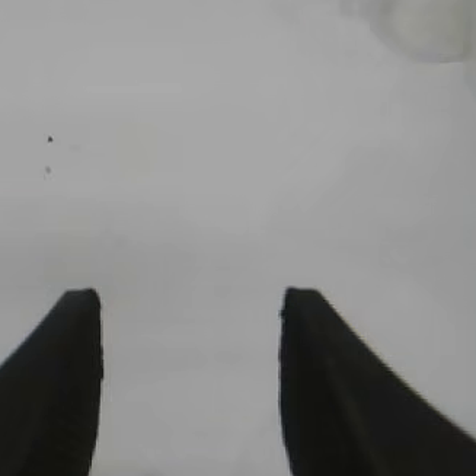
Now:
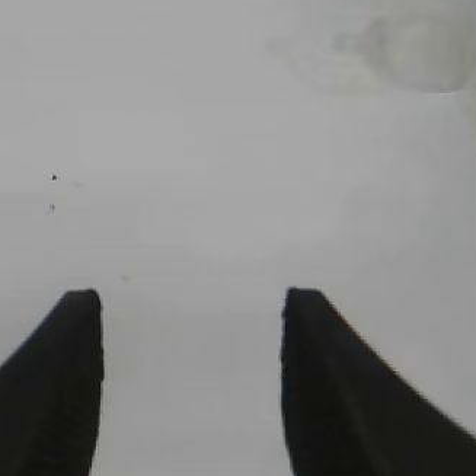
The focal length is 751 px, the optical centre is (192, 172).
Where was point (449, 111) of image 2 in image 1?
[452, 81]
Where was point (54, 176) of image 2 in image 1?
[53, 136]
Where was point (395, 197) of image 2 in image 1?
[394, 168]
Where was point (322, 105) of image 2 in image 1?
[325, 71]
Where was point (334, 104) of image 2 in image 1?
[337, 70]
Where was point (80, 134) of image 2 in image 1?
[80, 93]
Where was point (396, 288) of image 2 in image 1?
[391, 260]
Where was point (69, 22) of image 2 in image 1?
out of view
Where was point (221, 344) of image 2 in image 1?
[217, 310]
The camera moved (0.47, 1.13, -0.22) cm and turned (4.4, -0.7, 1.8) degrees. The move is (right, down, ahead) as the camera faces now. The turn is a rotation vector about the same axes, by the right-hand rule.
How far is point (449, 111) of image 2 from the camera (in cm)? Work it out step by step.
Match in image 1: (452, 81)
Lens distortion: small
Corrected for the turn = (452, 81) rotated by (-4.4, 0.7, -1.8) degrees = (458, 131)
Parallax in y = 131 - 111 = 20 px
Pixels from centre = 131 - 172 = -41 px
Depth = (focal length * move down - pixels from centre * move ahead) / parallax = (751 * 1.13 - (-41) * (-0.22)) / 20 = (848.63 - 9.02) / 20 = 839.61 / 20 = 42.0 cm
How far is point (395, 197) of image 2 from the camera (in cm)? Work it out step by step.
Match in image 1: (394, 168)
Lens distortion: small
Corrected for the turn = (394, 168) rotated by (-4.4, 0.7, -1.8) degrees = (405, 219)
Parallax in y = 219 - 197 = 22 px
Pixels from centre = 219 - 172 = 47 px
Depth = (focal length * move down - pixels from centre * move ahead) / parallax = (751 * 1.13 - 47 * (-0.22)) / 22 = (848.63 - (-10.34)) / 22 = 858.97 / 22 = 39.0 cm
